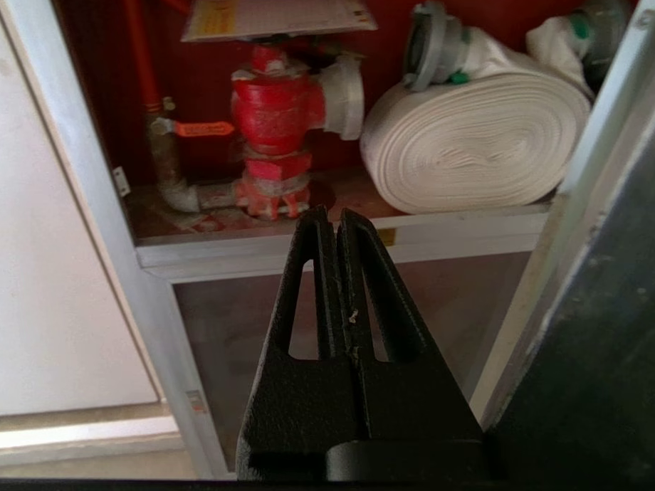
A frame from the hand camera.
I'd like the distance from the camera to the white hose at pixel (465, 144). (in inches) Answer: I'd estimate 24.1 inches.
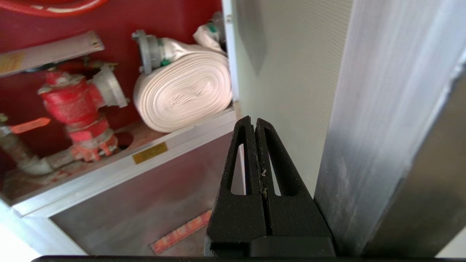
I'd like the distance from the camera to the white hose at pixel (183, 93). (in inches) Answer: I'd estimate 25.5 inches.
